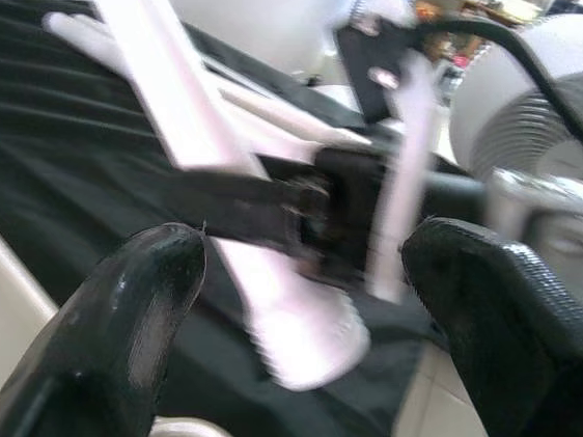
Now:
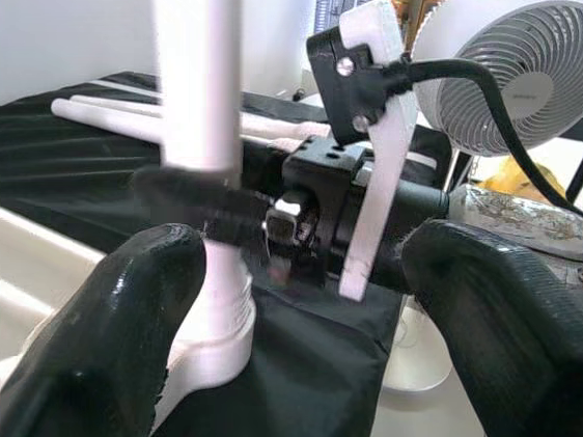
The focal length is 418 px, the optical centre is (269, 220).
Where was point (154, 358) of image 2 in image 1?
on the gripper
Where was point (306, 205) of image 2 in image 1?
moved
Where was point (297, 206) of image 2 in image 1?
moved
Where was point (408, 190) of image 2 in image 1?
moved
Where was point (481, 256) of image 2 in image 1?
on the gripper
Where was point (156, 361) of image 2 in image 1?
on the gripper
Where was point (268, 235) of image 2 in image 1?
moved
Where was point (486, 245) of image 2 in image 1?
on the gripper
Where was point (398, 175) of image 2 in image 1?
moved
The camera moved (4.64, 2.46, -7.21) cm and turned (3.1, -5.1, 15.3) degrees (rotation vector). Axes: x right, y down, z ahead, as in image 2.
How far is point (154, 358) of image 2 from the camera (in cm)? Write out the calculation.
In image 1: it moves with the camera, so can't triangulate
Depth ≈ 7.3 cm
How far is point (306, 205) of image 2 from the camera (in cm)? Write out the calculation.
In image 1: it moved, so can't triangulate
Depth ≈ 15.8 cm
